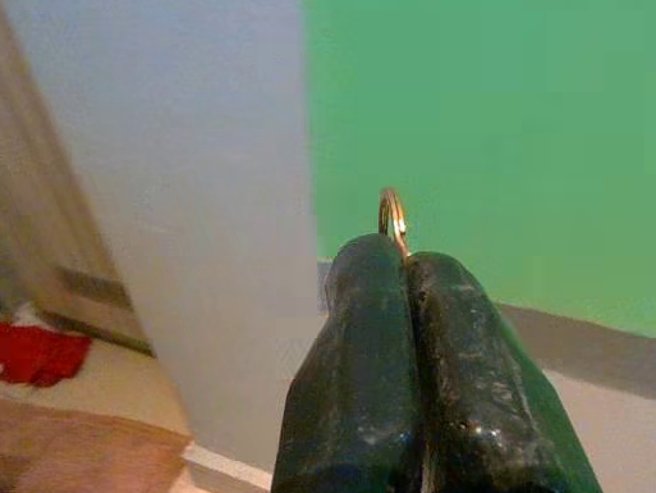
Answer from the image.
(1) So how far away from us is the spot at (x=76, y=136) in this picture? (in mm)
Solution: 465 mm
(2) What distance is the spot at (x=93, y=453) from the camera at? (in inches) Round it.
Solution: 36 in
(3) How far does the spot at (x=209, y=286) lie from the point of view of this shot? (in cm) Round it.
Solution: 53 cm
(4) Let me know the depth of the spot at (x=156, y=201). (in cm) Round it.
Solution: 48 cm
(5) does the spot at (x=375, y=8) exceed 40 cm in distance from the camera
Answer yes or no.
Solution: no
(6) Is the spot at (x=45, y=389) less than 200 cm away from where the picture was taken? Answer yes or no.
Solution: yes
